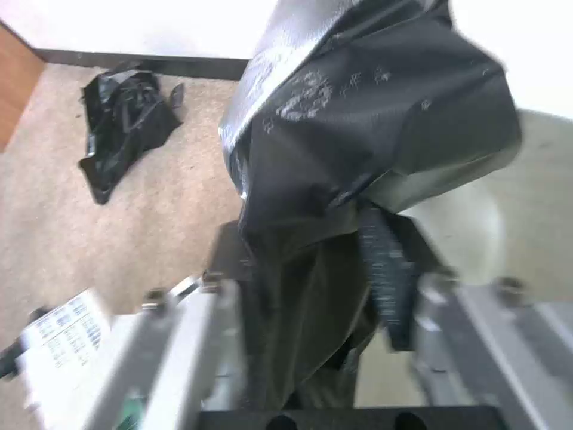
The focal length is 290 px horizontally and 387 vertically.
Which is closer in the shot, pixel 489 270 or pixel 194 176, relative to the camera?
pixel 489 270

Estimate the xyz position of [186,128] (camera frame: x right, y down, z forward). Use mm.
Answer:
(-246, -165, 712)

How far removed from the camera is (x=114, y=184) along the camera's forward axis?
28.78 inches

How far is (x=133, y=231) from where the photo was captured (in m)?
0.683

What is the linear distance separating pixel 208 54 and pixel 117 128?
26.0cm

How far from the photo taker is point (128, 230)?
2.259 ft

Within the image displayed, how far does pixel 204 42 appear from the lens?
65.1 centimetres

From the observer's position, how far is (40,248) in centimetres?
77.3

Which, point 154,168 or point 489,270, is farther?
point 154,168

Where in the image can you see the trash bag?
[370, 126]

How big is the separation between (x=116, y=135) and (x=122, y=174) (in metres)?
0.072

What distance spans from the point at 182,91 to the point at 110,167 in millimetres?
229

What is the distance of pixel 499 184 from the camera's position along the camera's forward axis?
0.461m

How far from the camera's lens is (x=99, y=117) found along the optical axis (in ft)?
2.314

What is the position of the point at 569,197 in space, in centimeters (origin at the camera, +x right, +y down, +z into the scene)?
(42.0, -2.3, 42.2)

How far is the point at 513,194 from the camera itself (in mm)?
451

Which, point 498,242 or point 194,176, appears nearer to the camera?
point 498,242

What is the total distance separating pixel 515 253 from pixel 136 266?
72.1cm
